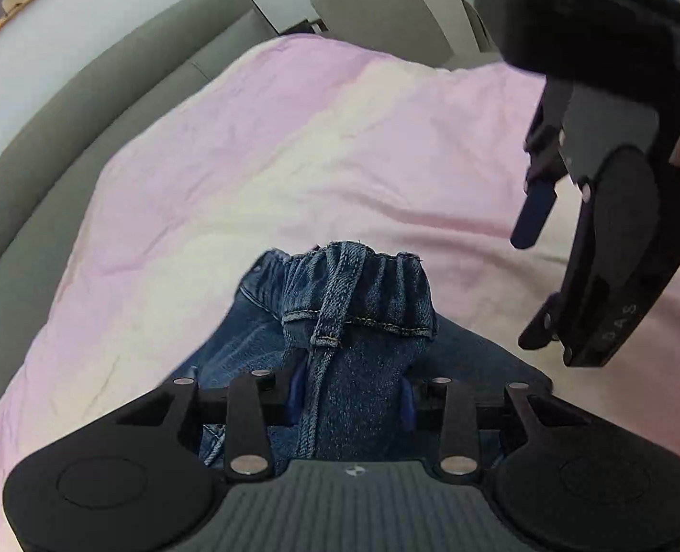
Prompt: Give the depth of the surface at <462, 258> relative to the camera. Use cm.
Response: It's 26.7 cm away.

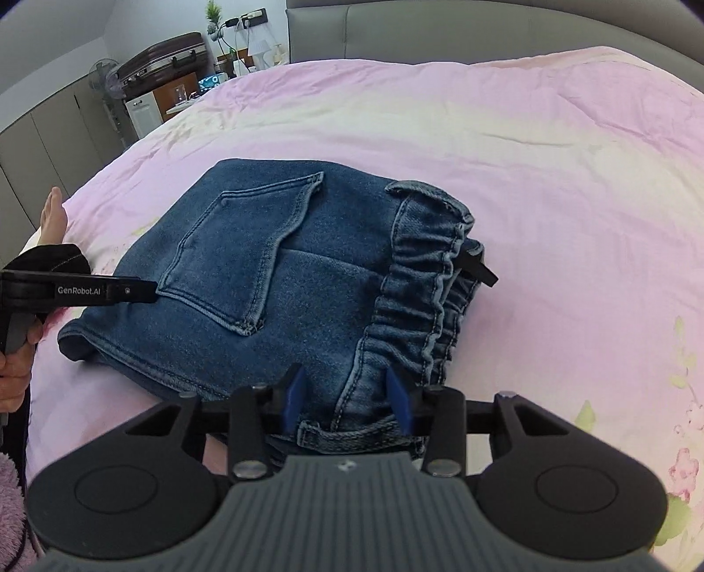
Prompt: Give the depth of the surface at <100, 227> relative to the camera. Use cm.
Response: It's 39.7 cm away.

